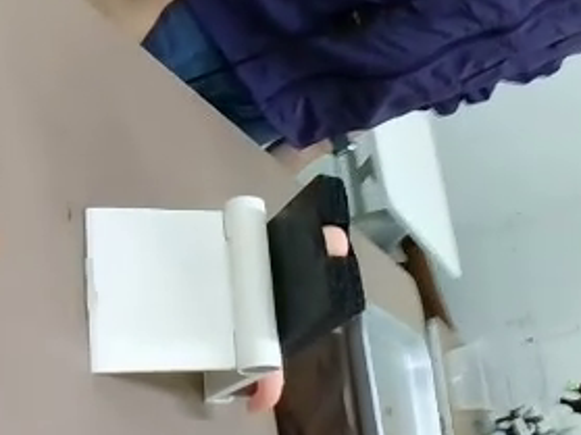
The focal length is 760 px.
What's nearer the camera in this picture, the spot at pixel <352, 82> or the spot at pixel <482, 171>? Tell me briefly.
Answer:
The spot at pixel <352, 82> is nearer the lens.
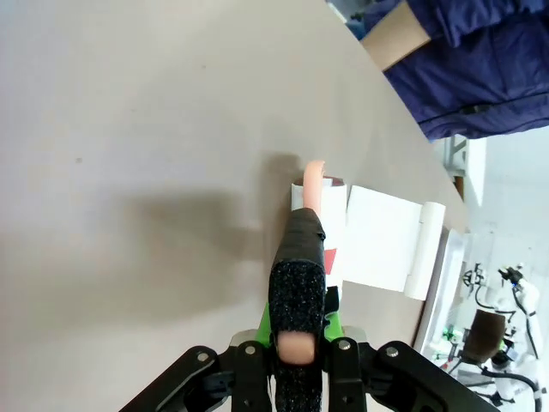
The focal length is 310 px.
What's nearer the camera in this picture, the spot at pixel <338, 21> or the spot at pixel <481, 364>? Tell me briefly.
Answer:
The spot at pixel <338, 21> is nearer the lens.
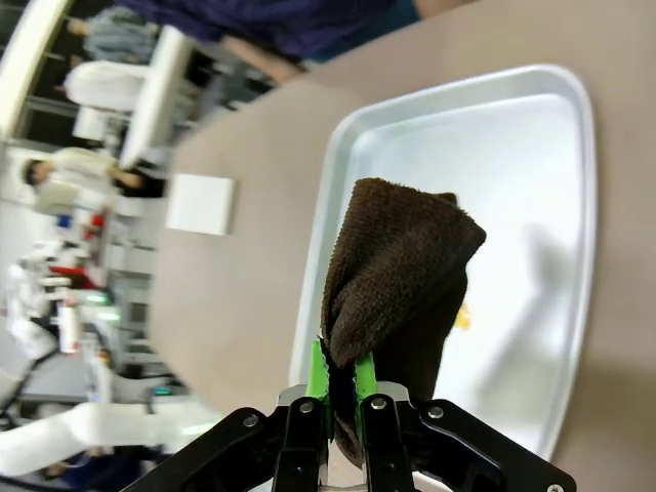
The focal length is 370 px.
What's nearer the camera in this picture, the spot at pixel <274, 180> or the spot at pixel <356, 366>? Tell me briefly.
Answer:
The spot at pixel <356, 366> is nearer the lens.
